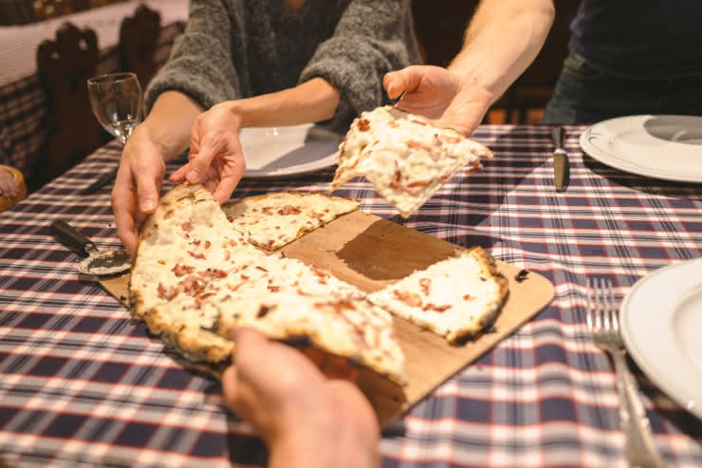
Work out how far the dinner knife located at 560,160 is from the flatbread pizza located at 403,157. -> 268 mm
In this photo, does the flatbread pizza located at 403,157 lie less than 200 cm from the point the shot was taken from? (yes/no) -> yes
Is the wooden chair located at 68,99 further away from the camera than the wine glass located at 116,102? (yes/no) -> yes
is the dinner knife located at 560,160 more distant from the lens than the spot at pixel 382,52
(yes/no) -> no
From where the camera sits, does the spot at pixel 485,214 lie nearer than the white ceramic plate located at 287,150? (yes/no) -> yes
